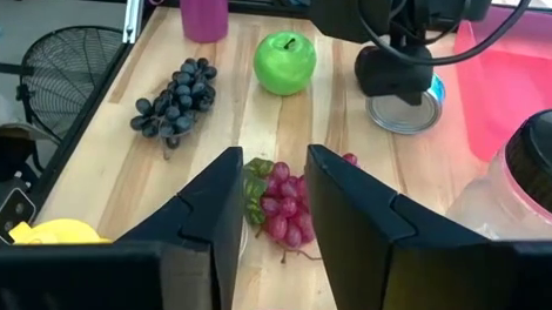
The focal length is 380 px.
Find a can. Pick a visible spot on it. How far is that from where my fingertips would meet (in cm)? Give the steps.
Where the fingertips would meet: at (283, 167), depth ~ 10.9 cm
Can: at (403, 118), depth ~ 45.7 cm
Forward = object depth - fingertip depth = 45.7 - 10.9 = 34.8 cm
Right of the fingertips ~ 17.8 cm
Down from the fingertips ~ 0.1 cm
Straight-line distance = sqrt(forward**2 + right**2 + down**2) = sqrt(34.8**2 + 17.8**2 + 0.1**2) = 39.1 cm
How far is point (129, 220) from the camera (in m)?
0.382
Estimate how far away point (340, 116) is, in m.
0.487
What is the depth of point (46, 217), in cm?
38.3
